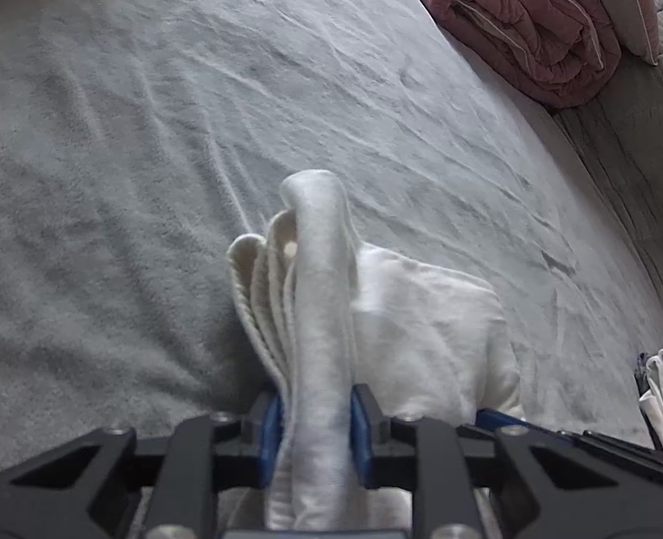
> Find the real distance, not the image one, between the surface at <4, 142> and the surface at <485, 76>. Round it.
Around 79 cm.
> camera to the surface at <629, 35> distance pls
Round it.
That's 87 cm.
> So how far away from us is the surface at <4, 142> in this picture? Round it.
Depth: 14 cm.
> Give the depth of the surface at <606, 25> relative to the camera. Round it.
The camera is 87 cm from the surface at <606, 25>.
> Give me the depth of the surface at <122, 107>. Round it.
Maybe 18 cm.
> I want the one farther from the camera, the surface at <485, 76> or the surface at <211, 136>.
The surface at <485, 76>, by depth.
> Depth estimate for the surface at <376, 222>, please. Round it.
About 27 cm.
